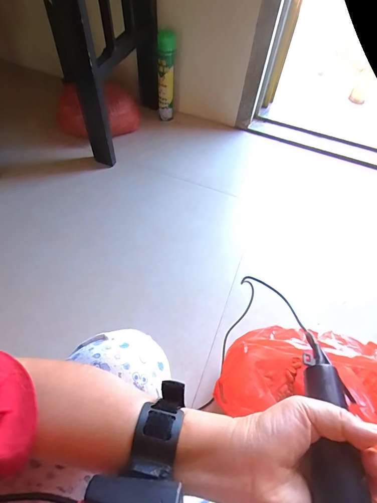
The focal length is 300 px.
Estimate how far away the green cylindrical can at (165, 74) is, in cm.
127.9
